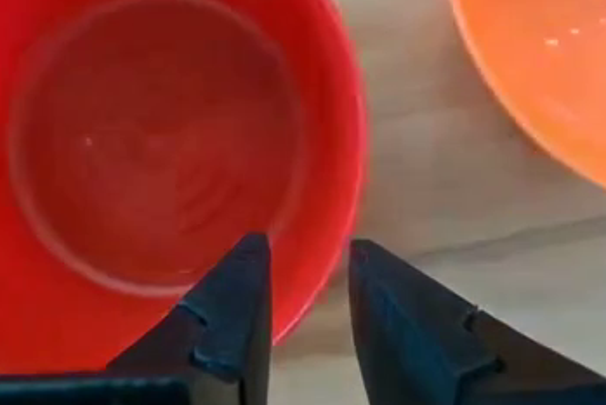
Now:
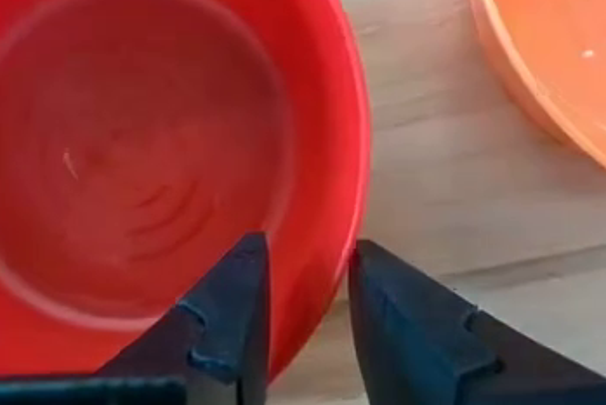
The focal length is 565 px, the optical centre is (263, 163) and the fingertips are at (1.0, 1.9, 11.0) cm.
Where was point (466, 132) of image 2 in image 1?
[449, 124]
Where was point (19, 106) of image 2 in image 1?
[64, 105]
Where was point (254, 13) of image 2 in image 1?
[266, 24]
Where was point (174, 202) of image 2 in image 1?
[203, 185]
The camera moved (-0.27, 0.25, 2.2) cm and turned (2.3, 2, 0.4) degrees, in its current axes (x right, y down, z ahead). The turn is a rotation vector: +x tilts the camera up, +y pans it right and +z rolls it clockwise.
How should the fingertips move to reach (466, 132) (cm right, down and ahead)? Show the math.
In image 1: (449, 124)
Lens distortion: small
With the camera's turn undone = (449, 124) rotated by (-2.3, -2, -0.4) degrees = (427, 146)
Shift in x = 427 − 466 = -39 px
Pixels from centre = 427 − 263 = 164 px
Depth = (focal length × move right − pixels from centre × move ahead) ÷ shift = (565 × (-0.27) − 164 × 2.2) ÷ (-39) = (-152.55 − 360.8) ÷ (-39) = -513.35 ÷ (-39) = 13.2 cm
Right of the camera = (x − centre x) × depth ÷ focal length = (466 − 263) × 13.2 ÷ 565 = 4.7 cm
Down from the camera = (y − centre y) × depth ÷ focal length = (132 − 163) × 13.2 ÷ 565 = -0.7 cm
Offset = (right, down, depth) − fingertips = (4.7, -0.7, 13.2) − (1.0, 1.9, 11.0) = (3.7, -2.6, 2.2) cm
Between the fingers? no
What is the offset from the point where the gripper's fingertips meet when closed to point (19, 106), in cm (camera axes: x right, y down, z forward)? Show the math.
In image 1: (64, 105)
Lens distortion: small
With the camera's turn undone = (64, 105) rotated by (-2.3, -2, -0.4) degrees = (42, 129)
Shift in x = 42 − 19 = 23 px
Pixels from centre = 42 − 263 = -221 px
Depth = (focal length × move right − pixels from centre × move ahead) ÷ shift = (565 × (-0.27) − (-221) × 2.2) ÷ 23 = (-152.55 − (-486.2)) ÷ 23 = 333.65 ÷ 23 = 14.5 cm
Right of the camera = (x − centre x) × depth ÷ focal length = (19 − 263) × 14.5 ÷ 565 = -6.3 cm
Down from the camera = (y − centre y) × depth ÷ focal length = (106 − 163) × 14.5 ÷ 565 = -1.5 cm
Offset = (right, down, depth) − fingertips = (-6.3, -1.5, 14.5) − (1.0, 1.9, 11.0) = (-7.3, -3.4, 3.5) cm
Between the fingers? no
